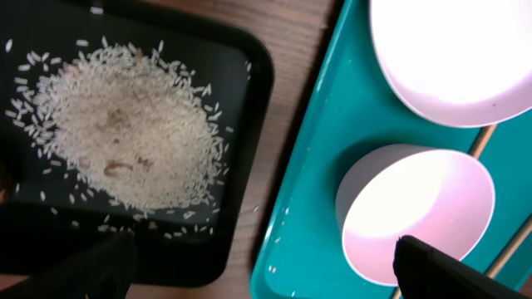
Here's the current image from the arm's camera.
the black tray at (45, 24) side relative to gripper (left/right): Left.
the teal tray at (359, 120) side relative to gripper (left/right): Right.
tool tip to the black tray at (45, 24) along axis: 0.109 m.
the teal tray at (359, 120) depth along approach from fingertips: 0.134 m.
